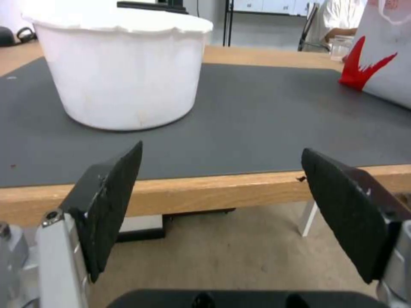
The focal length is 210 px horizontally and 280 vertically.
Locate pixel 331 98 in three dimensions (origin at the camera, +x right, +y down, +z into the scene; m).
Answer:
(0.261, -0.087, 0.425)

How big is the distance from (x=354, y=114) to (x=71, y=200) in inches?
17.13

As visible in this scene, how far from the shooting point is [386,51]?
1.350 ft

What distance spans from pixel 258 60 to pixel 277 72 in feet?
0.371

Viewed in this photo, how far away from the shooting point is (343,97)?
43.6 centimetres

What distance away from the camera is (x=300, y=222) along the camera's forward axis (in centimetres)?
124.7

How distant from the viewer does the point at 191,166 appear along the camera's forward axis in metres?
0.229

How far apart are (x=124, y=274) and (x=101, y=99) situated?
91.9cm

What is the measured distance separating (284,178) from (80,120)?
0.259m

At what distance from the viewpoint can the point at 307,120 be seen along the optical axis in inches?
13.19

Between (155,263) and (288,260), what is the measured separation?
0.695m

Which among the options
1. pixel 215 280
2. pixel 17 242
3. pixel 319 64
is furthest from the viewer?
pixel 215 280

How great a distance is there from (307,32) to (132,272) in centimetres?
232.3

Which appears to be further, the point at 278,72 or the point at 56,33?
the point at 278,72

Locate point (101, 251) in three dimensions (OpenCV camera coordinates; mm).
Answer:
(-43, 30, 86)

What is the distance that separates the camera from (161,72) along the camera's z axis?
251mm

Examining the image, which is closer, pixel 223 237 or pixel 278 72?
pixel 278 72

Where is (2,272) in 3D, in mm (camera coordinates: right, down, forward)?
(-67, 29, 67)

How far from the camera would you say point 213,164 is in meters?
0.232

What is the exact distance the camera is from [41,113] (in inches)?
11.17

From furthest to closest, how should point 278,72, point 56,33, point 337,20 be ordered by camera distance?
1. point 337,20
2. point 278,72
3. point 56,33

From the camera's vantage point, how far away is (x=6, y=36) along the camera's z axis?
53.8cm

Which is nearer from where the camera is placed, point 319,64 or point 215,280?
point 319,64
